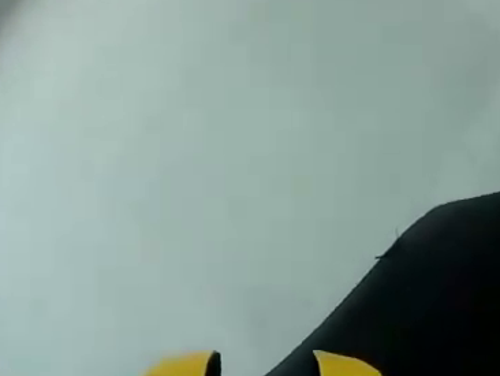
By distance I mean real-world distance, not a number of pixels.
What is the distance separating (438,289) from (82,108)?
0.695 metres

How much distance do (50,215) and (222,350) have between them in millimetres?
480

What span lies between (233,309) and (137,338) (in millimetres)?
209

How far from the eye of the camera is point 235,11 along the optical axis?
496 millimetres

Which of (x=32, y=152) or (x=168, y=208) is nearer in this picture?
(x=168, y=208)

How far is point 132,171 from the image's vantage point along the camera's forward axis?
500mm

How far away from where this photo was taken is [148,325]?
0.457 meters

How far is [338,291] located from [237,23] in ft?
1.660

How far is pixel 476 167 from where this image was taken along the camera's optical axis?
0.369 meters

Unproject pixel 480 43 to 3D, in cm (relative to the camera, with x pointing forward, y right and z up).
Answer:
(38.2, 44.6, 30.9)

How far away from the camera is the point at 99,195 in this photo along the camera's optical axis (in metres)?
0.513

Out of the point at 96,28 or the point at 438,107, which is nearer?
the point at 438,107

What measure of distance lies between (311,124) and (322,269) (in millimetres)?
222

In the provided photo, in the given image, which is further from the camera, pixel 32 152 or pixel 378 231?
pixel 32 152

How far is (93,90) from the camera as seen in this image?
55.4 centimetres

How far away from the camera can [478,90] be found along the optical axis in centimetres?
37.5

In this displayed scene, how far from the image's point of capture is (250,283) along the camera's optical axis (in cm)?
42.7

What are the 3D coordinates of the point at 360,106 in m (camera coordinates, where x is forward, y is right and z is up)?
(0.420, 0.171, 0.133)

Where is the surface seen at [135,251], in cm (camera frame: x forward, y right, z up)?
(47.9, -20.6, -10.8)

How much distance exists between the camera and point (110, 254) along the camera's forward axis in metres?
0.491

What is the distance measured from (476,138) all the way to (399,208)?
195 millimetres
